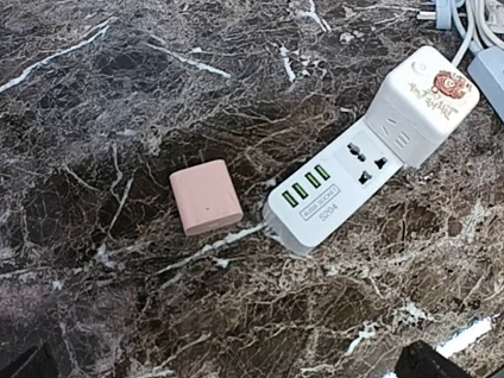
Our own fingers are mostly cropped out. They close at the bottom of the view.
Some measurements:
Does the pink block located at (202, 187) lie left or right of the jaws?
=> left
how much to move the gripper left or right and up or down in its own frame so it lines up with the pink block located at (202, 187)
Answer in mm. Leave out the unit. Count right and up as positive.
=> -18, -45
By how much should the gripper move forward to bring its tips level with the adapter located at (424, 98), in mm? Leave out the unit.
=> 173
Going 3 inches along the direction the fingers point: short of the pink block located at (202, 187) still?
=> yes
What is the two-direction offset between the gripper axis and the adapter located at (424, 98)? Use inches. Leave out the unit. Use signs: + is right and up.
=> 5.0, 1.0
